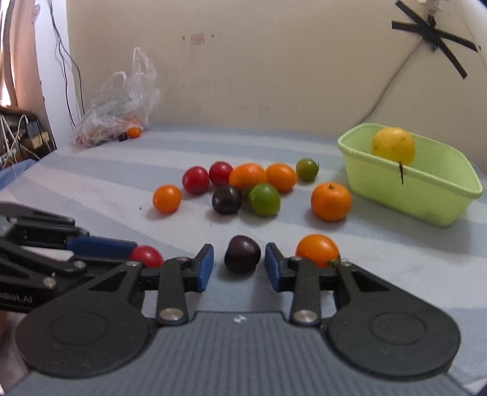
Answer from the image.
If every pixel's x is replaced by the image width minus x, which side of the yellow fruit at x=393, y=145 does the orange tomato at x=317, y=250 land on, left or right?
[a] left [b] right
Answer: b
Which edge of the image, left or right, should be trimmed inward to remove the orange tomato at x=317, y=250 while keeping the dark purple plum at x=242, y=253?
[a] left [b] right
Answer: b
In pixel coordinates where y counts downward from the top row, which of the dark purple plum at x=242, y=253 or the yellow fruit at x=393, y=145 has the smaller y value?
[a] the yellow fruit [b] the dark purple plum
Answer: a
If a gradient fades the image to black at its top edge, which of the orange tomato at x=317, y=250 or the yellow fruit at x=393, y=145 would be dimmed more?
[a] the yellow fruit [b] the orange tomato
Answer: a
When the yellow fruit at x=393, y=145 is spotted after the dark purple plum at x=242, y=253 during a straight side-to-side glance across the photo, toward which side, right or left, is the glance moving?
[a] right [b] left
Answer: a
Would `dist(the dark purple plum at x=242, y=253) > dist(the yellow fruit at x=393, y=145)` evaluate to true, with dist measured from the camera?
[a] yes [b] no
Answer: b
